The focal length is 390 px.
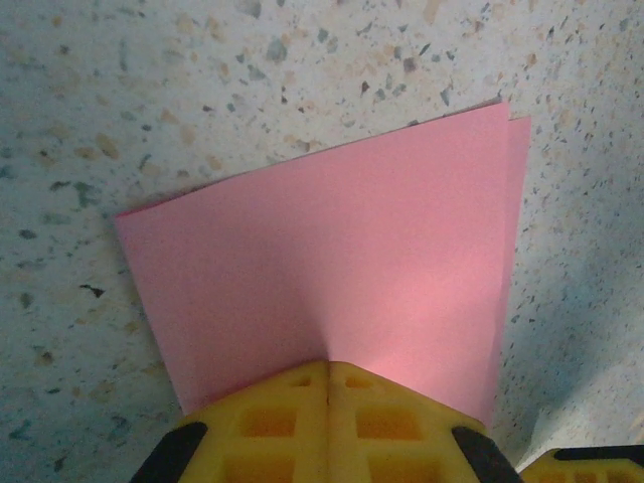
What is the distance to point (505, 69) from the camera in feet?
0.305

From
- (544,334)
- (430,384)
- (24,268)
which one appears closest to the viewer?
(24,268)

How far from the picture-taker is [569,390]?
0.617ft

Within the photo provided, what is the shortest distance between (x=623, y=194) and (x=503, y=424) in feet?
0.336

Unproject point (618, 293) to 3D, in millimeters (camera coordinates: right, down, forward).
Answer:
(139, 24, 181)

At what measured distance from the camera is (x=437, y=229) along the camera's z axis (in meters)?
0.099

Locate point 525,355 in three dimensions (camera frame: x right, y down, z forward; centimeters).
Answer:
(7.8, 4.4, 14.9)

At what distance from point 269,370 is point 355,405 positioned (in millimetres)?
22

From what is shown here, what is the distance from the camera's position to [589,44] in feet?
0.352

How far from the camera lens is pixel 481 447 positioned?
58 millimetres

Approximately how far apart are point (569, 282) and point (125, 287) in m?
0.153

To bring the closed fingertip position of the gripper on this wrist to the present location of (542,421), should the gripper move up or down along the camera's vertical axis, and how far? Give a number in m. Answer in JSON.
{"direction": "down", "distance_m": 0.050}

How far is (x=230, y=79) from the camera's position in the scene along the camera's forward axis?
2.41 inches

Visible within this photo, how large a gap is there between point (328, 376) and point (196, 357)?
0.027 m

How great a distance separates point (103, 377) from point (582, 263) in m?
0.162

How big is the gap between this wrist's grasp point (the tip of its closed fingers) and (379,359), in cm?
1.7

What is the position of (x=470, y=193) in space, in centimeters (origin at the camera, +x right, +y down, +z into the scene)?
(3.8, -1.2, 10.1)

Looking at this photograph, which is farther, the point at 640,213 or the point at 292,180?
the point at 640,213

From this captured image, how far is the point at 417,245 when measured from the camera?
0.096m

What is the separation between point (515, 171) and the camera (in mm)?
108

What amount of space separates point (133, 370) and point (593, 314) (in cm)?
18.6

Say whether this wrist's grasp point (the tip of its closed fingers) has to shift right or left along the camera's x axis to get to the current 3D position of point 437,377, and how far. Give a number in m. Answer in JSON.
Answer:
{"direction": "right", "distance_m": 0.034}

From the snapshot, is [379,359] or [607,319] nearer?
[379,359]

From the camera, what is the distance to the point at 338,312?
8.9cm

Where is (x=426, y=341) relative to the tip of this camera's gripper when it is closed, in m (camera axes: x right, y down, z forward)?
(0.028, -0.006, 0.018)

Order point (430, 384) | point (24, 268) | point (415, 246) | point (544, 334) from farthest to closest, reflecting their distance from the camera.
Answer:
point (544, 334) → point (430, 384) → point (415, 246) → point (24, 268)

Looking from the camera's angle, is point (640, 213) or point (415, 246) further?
point (640, 213)
